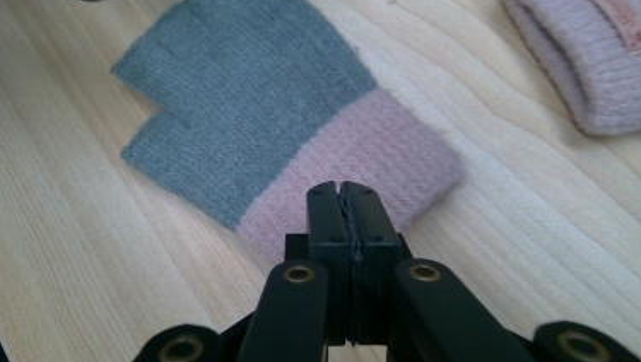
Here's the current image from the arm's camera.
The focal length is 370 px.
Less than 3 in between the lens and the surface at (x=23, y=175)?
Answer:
Nope.
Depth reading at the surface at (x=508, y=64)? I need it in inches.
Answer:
6.4 in.
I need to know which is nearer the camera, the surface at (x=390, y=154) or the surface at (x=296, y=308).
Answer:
The surface at (x=296, y=308).
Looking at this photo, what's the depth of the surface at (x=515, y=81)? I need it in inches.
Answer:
6.3 in.
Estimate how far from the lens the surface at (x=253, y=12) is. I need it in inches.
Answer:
6.8 in.
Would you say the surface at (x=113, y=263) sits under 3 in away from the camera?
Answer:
Nope.
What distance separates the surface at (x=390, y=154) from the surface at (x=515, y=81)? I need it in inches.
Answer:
2.6 in.
